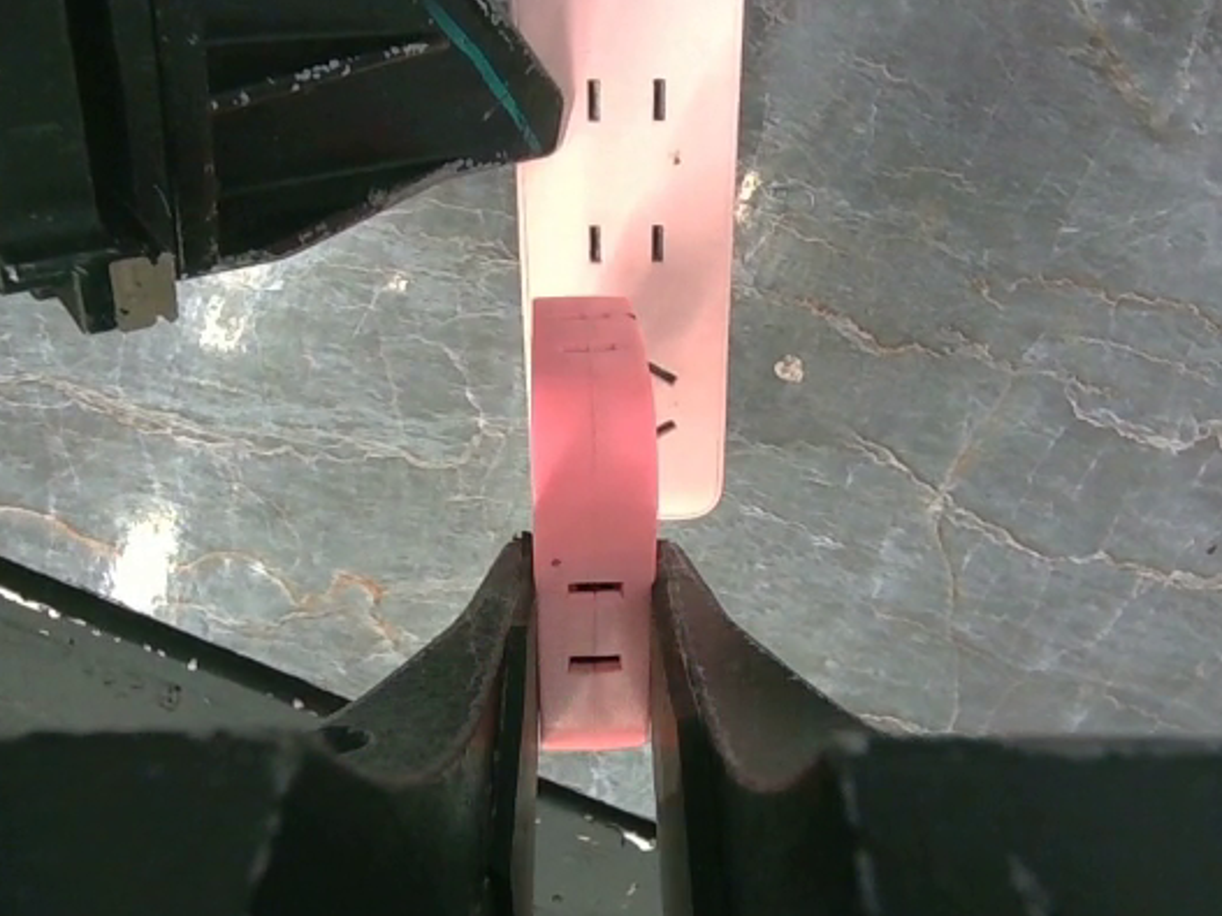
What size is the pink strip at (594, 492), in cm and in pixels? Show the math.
Actual size ≈ 7.0 cm
Opposite edges: (590, 297), (600, 747)
Size in the image = √((600 - 590)² + (747 - 297)²) = 450 px
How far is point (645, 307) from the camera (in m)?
0.189
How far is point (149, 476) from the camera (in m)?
0.239
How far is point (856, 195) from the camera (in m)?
0.208
